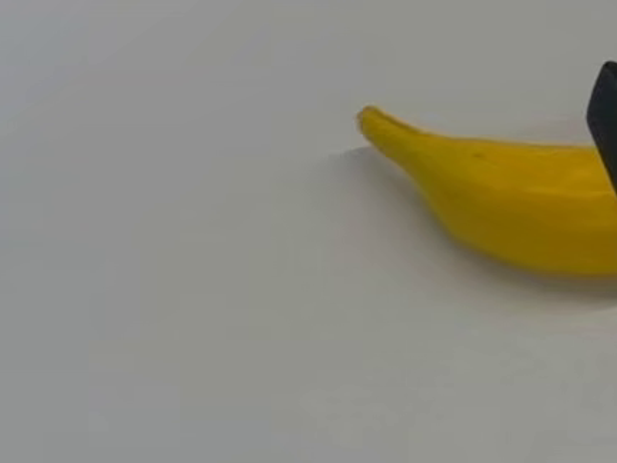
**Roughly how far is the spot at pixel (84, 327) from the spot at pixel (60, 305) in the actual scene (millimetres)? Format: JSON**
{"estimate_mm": 13}

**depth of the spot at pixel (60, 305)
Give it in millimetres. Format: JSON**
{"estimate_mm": 294}

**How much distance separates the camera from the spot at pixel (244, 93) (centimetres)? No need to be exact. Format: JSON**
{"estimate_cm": 35}

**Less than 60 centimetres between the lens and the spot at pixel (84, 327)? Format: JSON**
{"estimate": true}

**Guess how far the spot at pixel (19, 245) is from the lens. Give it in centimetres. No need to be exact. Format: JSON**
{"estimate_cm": 31}

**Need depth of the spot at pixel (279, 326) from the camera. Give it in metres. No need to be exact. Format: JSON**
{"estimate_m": 0.29}

